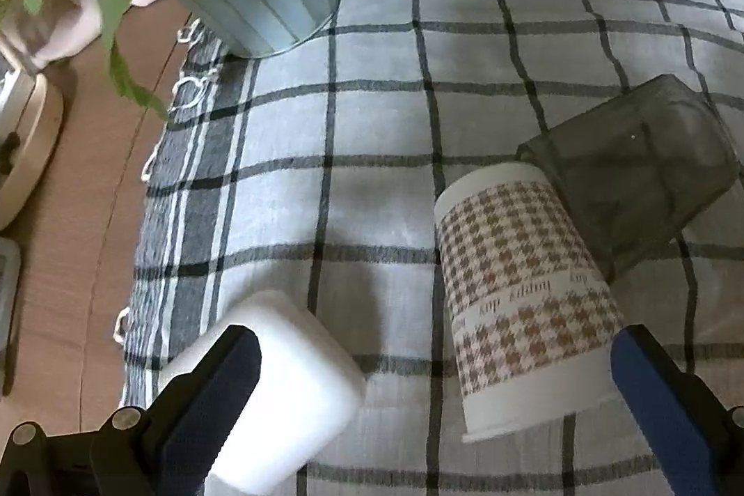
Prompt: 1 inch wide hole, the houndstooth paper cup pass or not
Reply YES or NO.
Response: NO.

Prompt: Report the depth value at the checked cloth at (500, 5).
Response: The depth is 10.5 inches.

